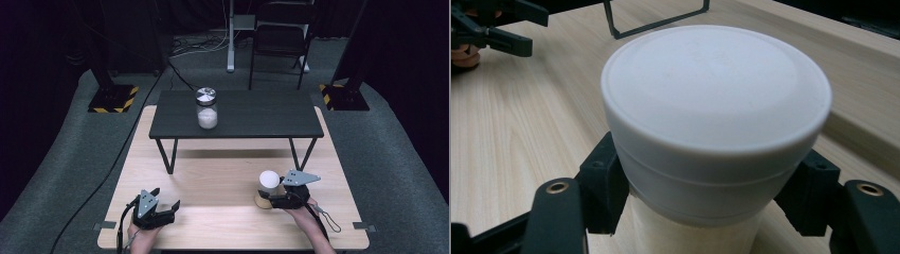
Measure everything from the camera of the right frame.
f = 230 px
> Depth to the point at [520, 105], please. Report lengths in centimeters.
29.6
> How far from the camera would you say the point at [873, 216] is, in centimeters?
5.6
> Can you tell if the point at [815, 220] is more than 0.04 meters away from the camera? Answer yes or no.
Yes.
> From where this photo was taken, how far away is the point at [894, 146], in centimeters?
24.0
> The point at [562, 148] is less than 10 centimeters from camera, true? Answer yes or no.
No.
